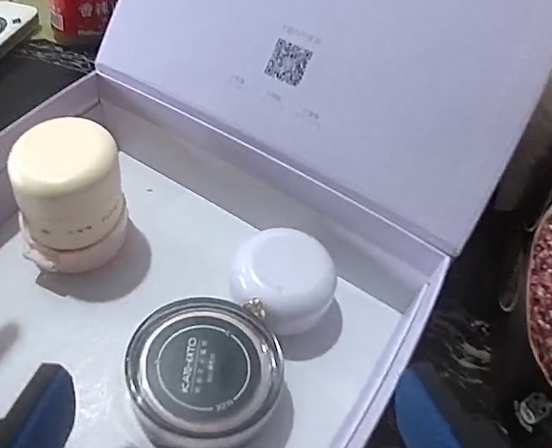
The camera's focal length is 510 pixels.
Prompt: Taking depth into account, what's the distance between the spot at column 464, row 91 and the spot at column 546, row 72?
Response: 0.040 m

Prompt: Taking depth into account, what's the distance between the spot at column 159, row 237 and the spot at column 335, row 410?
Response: 0.131 m

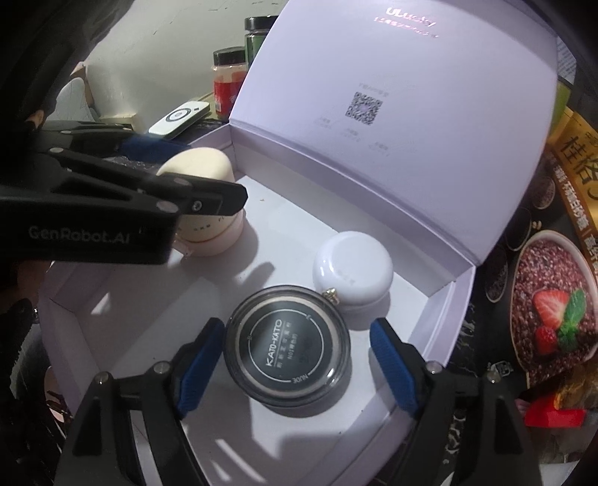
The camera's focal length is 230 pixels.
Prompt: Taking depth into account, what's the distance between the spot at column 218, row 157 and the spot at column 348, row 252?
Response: 0.098 m

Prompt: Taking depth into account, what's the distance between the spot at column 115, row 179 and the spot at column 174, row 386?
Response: 0.075 m

